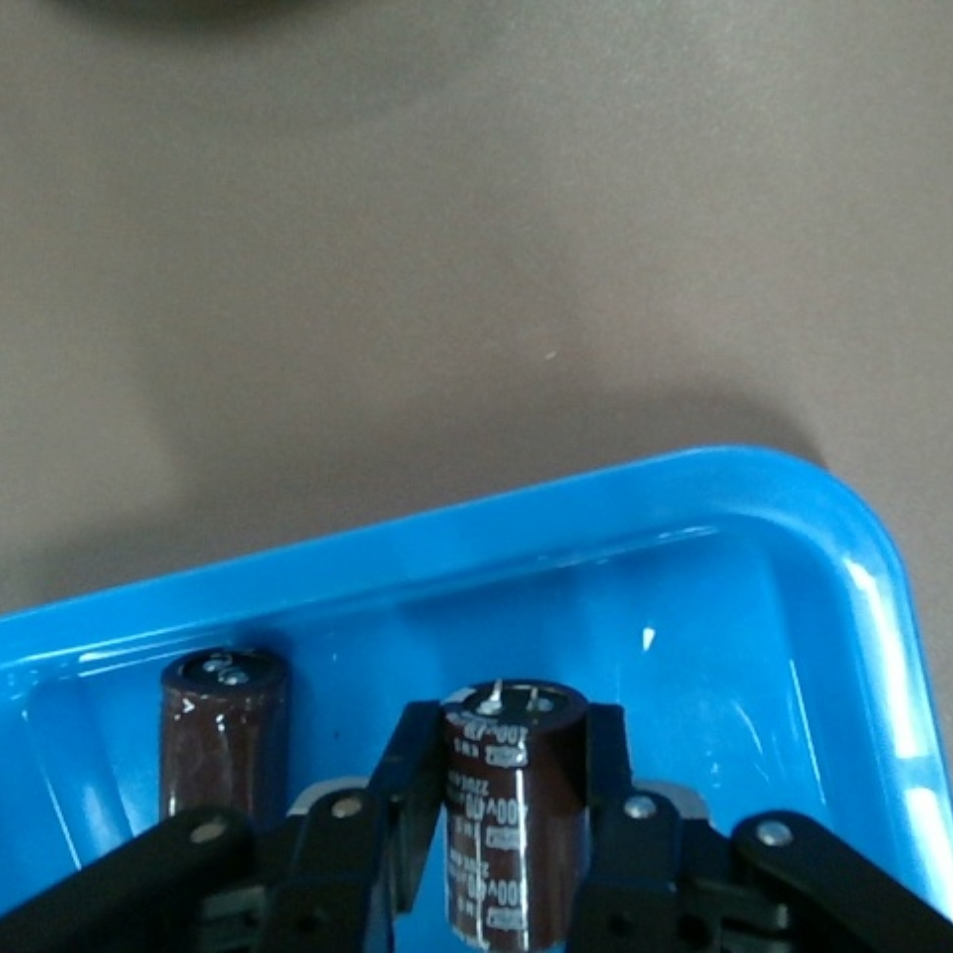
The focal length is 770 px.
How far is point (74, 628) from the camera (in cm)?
17.7
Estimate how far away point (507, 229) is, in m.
0.181
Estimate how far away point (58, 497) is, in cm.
21.2
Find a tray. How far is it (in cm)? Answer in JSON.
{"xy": [715, 590], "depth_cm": 18.4}
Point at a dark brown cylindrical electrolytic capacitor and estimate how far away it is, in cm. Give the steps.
Pixel: (225, 695)
Opposite edges: (160, 736), (287, 739)
Apparent span = √((287 − 160)² + (739 − 736)²) = 127 px
Actual span ≈ 3.0 cm
Distance from the camera = focal length × actual span / apparent span = 770 × 3.0 / 127 = 18.2 cm
